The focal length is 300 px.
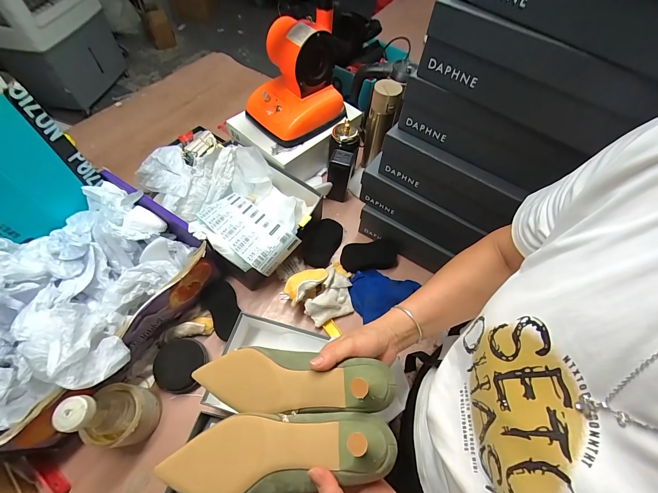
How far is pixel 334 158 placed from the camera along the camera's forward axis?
693 mm

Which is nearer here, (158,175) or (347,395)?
(347,395)

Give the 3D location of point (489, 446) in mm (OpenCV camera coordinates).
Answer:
(131, 164, 244)

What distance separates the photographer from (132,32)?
82.75 inches

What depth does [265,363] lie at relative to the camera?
35.2 centimetres

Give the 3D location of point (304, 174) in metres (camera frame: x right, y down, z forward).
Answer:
(-0.066, -0.197, 0.811)

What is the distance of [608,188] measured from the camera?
0.217 meters

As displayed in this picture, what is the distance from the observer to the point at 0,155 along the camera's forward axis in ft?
1.488

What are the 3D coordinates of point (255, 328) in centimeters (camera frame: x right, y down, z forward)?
(-14.9, 16.7, 60.7)

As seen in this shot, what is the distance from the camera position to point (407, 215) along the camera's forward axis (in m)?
0.620

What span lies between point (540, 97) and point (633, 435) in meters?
0.368

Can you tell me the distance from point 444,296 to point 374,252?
0.317 meters

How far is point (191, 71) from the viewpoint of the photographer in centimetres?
99.6

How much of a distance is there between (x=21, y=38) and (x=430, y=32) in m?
2.033

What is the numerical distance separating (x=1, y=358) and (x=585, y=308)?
0.729 metres

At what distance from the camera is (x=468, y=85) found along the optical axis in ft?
1.350

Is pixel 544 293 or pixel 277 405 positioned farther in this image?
pixel 277 405

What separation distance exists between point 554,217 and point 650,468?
0.183 meters

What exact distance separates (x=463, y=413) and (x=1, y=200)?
28.48 inches

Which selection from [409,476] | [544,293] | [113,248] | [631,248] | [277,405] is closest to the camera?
[631,248]

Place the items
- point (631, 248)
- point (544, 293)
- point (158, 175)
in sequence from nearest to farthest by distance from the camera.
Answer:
point (631, 248), point (544, 293), point (158, 175)

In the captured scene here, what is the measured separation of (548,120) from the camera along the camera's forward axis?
1.248 ft

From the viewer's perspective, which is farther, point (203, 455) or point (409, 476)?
point (409, 476)
